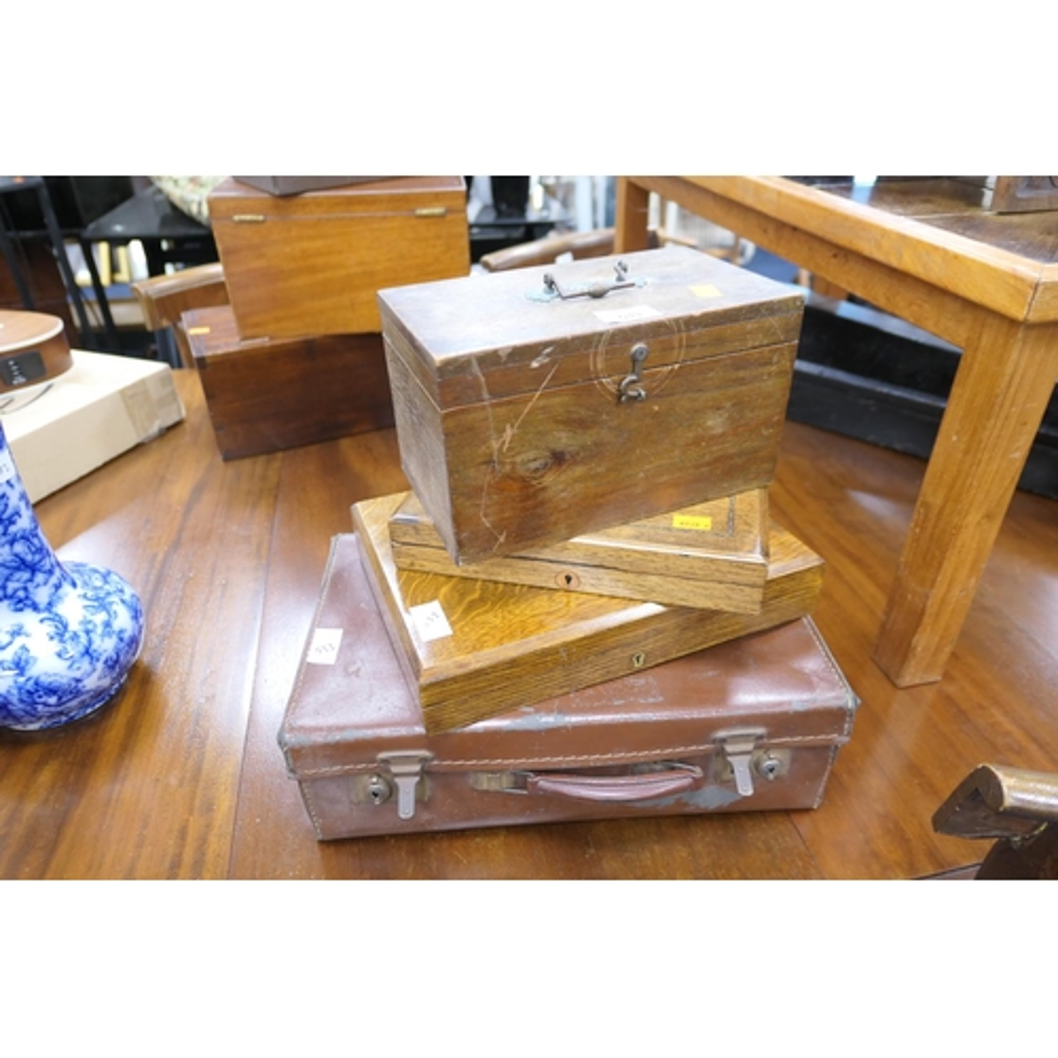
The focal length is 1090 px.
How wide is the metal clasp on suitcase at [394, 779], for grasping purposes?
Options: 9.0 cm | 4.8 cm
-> 4.8 cm
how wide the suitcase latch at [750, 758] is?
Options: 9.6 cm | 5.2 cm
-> 5.2 cm
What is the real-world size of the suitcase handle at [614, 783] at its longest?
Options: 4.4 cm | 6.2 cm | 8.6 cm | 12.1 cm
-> 12.1 cm
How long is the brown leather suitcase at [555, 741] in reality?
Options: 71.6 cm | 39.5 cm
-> 39.5 cm
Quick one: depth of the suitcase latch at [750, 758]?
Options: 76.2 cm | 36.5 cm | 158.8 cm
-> 76.2 cm
